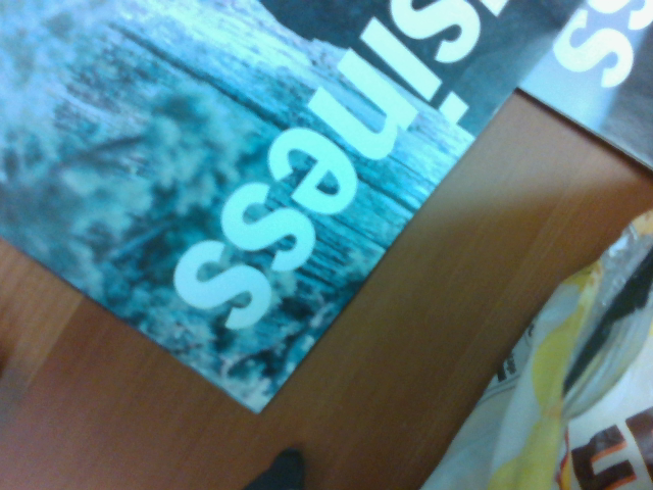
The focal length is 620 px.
depth of the spot at pixel (26, 244): 5 inches
measured depth of the spot at pixel (209, 213): 6 inches
the spot at pixel (86, 293) camera distance: 5 inches
the spot at pixel (506, 137) z distance from camera: 6 inches
